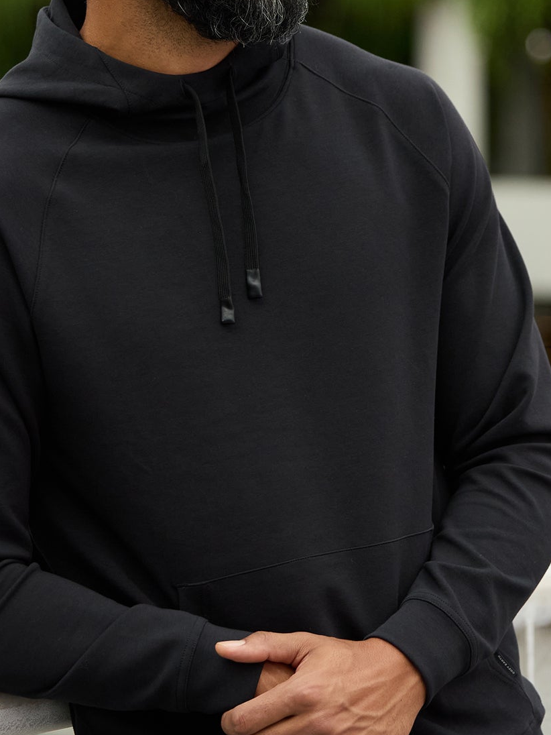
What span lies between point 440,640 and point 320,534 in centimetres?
12

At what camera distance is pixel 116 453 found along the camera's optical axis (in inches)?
57.2

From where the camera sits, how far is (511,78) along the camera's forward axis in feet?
47.2

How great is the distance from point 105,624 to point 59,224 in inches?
12.2

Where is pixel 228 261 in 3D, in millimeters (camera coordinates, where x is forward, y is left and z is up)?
(1484, 38, 84)

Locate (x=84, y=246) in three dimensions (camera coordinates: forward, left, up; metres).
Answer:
(1.45, 0.15, 0.09)

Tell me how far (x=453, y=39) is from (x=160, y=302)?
41.8ft

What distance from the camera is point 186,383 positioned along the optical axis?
146 cm

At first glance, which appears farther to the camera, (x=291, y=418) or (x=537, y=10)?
(x=537, y=10)

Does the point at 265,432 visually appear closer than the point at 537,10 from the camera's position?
Yes

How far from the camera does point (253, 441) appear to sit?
1.46m

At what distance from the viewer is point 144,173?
1.49 meters

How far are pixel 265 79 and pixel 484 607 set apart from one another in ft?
1.55

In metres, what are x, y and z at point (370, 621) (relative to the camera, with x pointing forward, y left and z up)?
(1.49, -0.08, -0.20)

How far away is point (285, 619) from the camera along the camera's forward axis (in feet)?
4.80

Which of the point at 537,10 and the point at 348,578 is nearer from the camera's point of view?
the point at 348,578

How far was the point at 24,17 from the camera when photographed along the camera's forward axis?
15420mm

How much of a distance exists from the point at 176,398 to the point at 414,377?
0.22 meters

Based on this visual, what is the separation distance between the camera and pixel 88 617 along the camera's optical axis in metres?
1.40

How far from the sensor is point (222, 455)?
1454mm

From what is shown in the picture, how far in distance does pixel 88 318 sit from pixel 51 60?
0.23 metres
